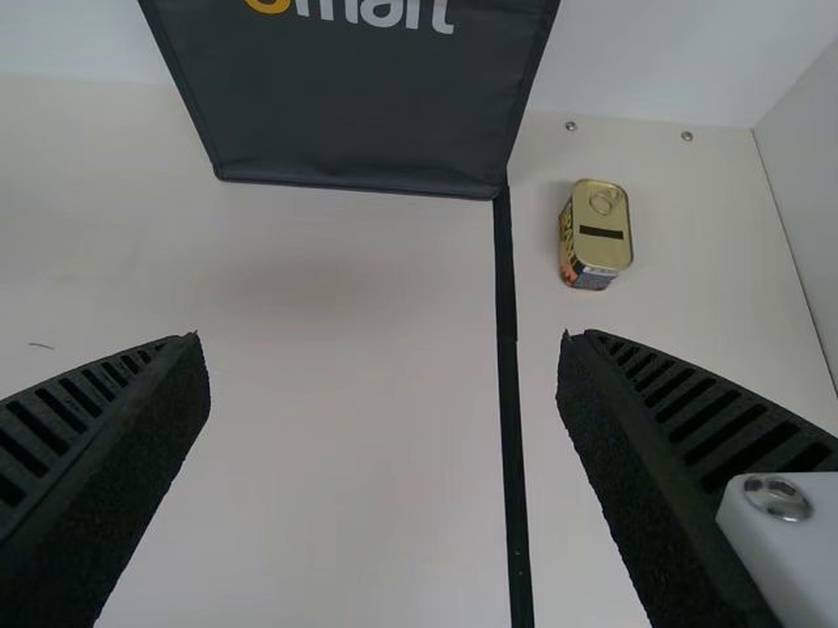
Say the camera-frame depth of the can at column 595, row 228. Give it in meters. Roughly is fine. About 0.48 m
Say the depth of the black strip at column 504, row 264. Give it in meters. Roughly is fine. About 0.51 m
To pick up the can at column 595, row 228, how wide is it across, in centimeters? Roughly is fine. About 6 cm
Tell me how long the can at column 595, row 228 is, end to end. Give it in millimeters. About 108 mm
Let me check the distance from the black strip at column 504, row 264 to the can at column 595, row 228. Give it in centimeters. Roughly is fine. About 9 cm
